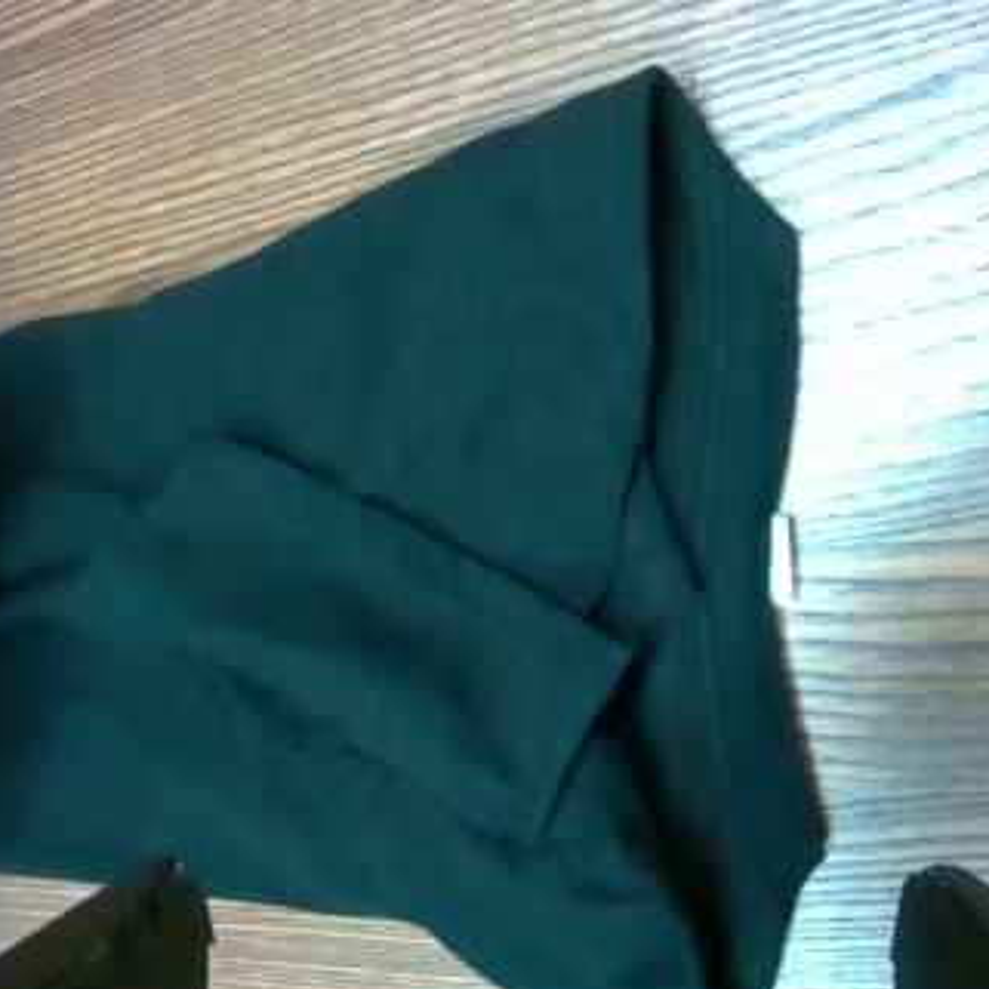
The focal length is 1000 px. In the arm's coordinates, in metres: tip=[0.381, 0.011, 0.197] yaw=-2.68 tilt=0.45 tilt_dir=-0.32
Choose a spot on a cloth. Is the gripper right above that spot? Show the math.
Cloth: pixel (300, 534)
Spot straight below the gripper: (781, 593)
Gap right in the image ≈ -0.145 m
Gap up in the image ≈ 0.014 m
Image right, in the arm's axes = (cos(yaw), sin(yaw)) = (cos(-2.68), sin(-2.68)) = (-0.895, -0.445)
Image up, in the arm's axes = (-sin(yaw), cos(yaw)) = (0.445, -0.895)
Move = gap right × image right + gap up × image up = -0.145 × (-0.895, -0.445) + 0.014 × (0.445, -0.895) = (0.136, 0.052) m
Target = tip + move = (0.381, 0.011) + (0.136, 0.052) = (0.517, 0.063) m
Distance to move = √(0.136² + 0.052²) = 0.146 m
Lined up (within 0.02 m)? 0.146 ≥ 0.02, so no
